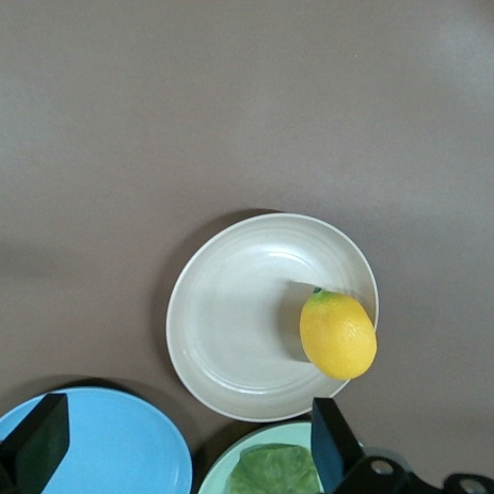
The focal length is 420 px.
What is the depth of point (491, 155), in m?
0.399
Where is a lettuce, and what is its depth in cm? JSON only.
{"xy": [273, 480], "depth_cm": 41.9}
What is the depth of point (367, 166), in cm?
38.0
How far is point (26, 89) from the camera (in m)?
0.319
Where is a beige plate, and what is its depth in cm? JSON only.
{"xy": [235, 320], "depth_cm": 38.2}
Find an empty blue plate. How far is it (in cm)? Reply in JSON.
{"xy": [116, 459], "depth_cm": 39.2}
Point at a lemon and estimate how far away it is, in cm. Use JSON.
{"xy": [337, 335], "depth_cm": 34.3}
